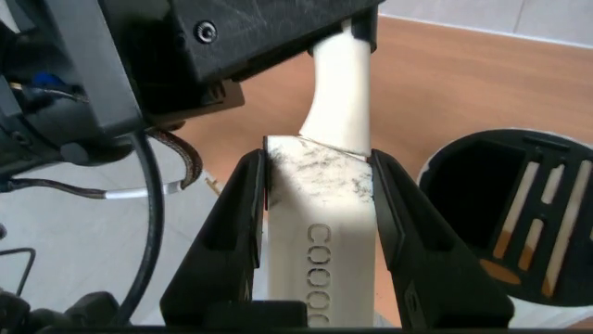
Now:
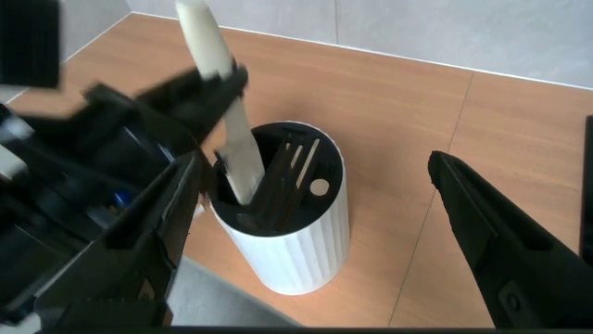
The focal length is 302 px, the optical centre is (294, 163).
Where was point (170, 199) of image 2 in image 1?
on the gripper
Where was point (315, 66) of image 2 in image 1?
[480, 61]
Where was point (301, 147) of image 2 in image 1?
[556, 168]
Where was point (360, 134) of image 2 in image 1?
hidden
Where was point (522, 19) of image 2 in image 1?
out of view
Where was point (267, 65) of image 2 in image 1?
[415, 58]
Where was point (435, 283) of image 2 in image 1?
out of view
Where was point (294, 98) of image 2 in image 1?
[454, 99]
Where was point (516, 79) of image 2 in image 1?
out of view
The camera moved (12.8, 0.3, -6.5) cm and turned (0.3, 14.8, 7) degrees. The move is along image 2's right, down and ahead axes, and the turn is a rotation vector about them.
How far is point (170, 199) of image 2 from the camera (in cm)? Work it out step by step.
In image 1: it moves with the camera, so can't triangulate
Estimated depth ≈ 9.2 cm
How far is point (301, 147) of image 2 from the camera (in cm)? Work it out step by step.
In image 1: (556, 168)
Lens distortion: small
Without the rotation = (556, 168) rotated by (-0.3, -14.8, -7) degrees = (441, 146)
Disparity in x = 441 − 301 = 140 px
Pixels from centre = 441 − 294 = 147 px
Depth = (focal length × move right − pixels from centre × move ahead) ÷ disparity = (302 × 12.8 − 147 × (-6.5)) ÷ 140 = (3865.6 − (-955.5)) ÷ 140 = 4821.1 ÷ 140 = 34.4 cm
